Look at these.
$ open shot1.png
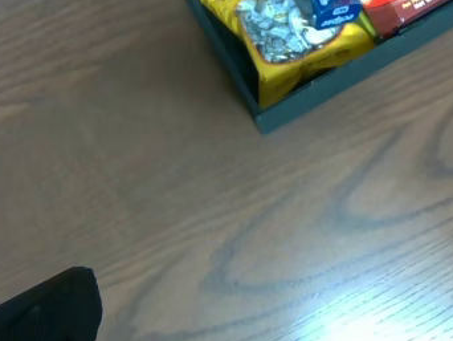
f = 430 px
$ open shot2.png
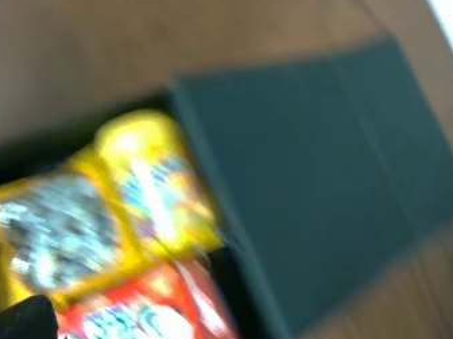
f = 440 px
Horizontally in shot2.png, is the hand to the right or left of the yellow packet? Right.
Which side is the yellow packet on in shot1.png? Right.
